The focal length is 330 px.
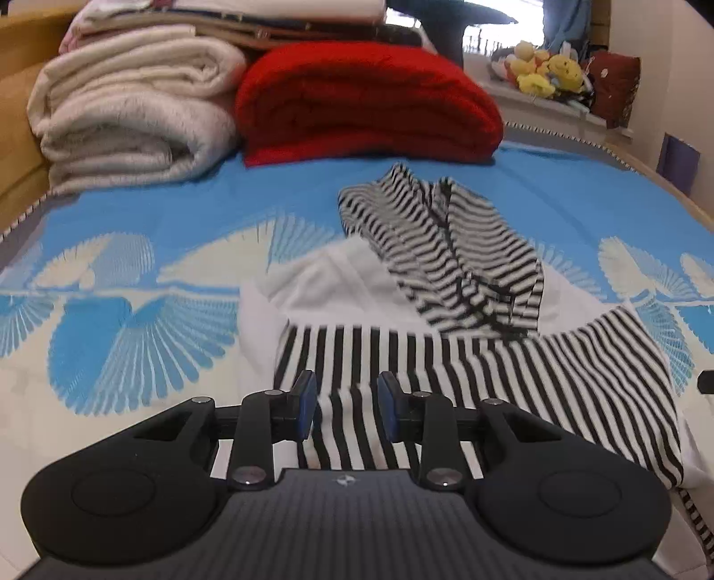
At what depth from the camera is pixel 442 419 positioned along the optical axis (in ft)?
0.276

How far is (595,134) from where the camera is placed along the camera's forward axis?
100.8cm

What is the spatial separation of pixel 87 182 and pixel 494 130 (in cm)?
93.5

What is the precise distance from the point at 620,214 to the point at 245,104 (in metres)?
0.815

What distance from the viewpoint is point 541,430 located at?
0.236 ft

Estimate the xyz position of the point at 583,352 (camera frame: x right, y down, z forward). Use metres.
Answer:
(0.237, 0.056, 0.275)

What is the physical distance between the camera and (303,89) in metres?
0.518

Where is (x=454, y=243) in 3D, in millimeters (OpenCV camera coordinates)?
(126, -66, 388)

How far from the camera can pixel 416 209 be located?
43.2 cm

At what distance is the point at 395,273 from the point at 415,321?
54 millimetres

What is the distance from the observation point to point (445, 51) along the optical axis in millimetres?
655

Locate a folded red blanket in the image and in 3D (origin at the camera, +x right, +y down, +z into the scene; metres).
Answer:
(366,103), at (0.029, -0.364, 0.548)

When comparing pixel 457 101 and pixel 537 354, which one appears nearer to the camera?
pixel 537 354

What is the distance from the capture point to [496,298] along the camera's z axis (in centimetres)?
32.4

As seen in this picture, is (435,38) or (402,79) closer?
(402,79)

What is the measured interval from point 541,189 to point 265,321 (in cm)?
60.6

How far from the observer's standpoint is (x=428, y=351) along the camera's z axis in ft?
0.922

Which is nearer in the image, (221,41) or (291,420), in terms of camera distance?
(291,420)
